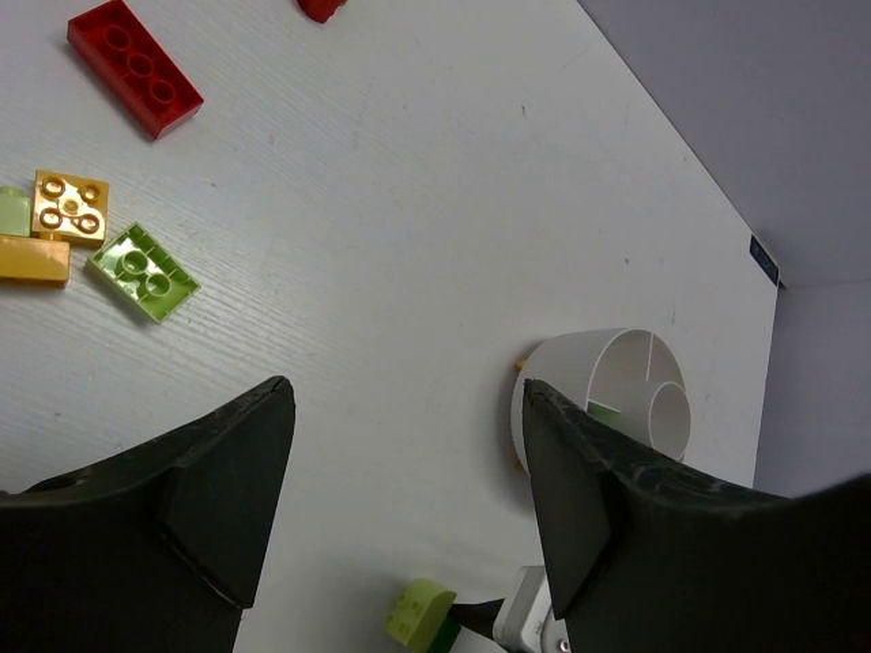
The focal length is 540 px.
From the wrist camera's view, if the gripper slides left, is it moving toward or away from the long red plastic brick @ (134, 70)? Return JSON.
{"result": "toward"}

If one sentence says the flat lime green brick @ (143, 272) is not left of centre and another says the flat lime green brick @ (143, 272) is not right of centre, which sentence is wrong, the first or the second? Return JSON.
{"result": "the first"}

Is it true that the small square orange brick @ (72, 204) is anywhere but the left half of the image? Return JSON.
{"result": "no"}

Would you agree or disagree with calling it a mistake to say the small square orange brick @ (72, 204) is left of the gripper from the camera's view? Return JSON.
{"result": "disagree"}

